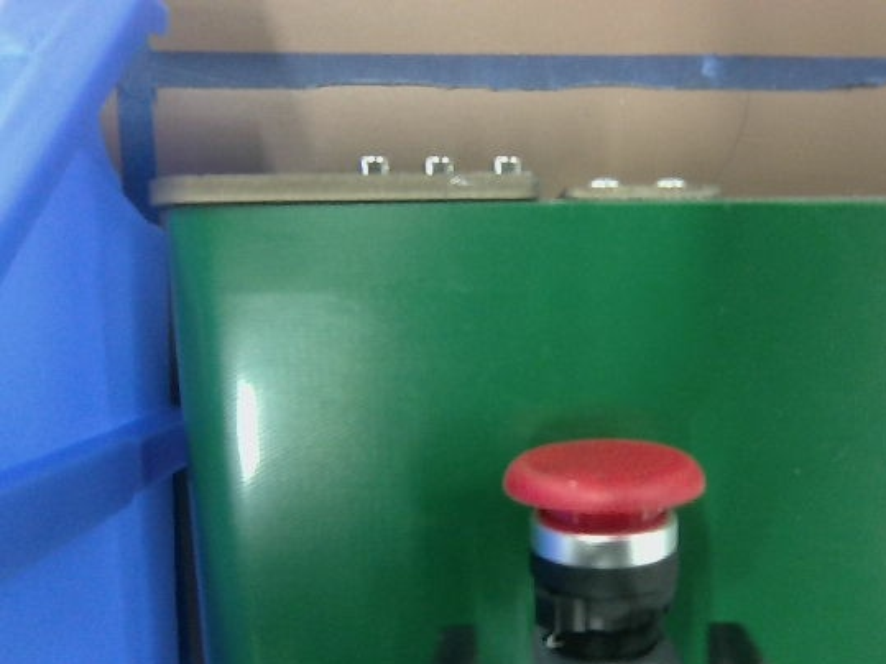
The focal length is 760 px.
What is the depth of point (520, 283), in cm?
16.0
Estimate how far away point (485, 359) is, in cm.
16.2
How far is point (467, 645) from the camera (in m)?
0.134
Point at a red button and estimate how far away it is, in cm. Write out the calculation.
Pixel: (600, 477)
Edges: (505, 486), (704, 486)
Apparent size = 704 - 505 = 199 px
Actual size ≈ 3.8 cm
Depth = focal length × actual size / apparent size = 760 × 3.8 / 199 = 14.5 cm
